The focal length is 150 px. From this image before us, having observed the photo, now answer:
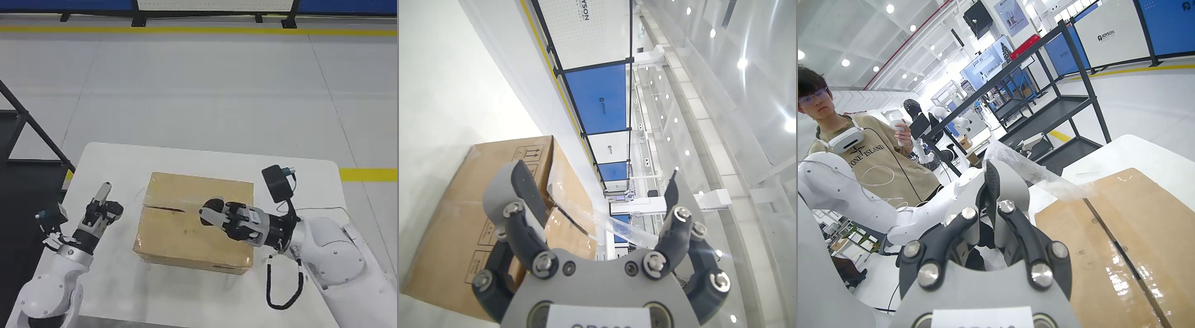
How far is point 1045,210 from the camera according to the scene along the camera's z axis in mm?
373

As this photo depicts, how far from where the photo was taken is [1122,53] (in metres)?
1.953

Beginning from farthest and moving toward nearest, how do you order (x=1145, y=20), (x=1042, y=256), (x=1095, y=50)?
1. (x=1095, y=50)
2. (x=1145, y=20)
3. (x=1042, y=256)

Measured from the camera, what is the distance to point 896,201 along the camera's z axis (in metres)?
0.730

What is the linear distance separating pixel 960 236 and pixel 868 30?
6.107m

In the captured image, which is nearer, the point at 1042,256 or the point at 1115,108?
the point at 1042,256

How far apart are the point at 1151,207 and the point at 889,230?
0.636 metres

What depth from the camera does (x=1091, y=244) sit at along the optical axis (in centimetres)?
25.9

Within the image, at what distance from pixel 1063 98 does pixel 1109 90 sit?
5.270 feet

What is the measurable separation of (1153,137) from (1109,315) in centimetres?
144.1

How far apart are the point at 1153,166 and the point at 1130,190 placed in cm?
28.3

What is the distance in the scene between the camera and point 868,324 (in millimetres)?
299

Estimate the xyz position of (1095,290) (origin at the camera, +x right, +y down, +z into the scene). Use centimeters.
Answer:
(14.3, 18.2, 21.1)

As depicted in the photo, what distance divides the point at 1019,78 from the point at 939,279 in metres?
3.311

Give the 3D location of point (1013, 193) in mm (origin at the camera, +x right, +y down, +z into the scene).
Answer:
(11, 20, 102)

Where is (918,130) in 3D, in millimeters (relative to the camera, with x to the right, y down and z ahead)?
(-718, -298, 1391)

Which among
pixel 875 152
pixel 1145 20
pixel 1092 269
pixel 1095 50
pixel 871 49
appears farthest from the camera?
pixel 871 49

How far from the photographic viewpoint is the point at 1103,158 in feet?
1.920

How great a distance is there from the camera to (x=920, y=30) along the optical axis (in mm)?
4493

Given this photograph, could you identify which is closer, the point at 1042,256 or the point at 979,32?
the point at 1042,256

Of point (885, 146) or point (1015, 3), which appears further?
point (1015, 3)

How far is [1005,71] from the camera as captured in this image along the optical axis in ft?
2.149

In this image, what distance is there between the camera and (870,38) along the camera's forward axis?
3886mm
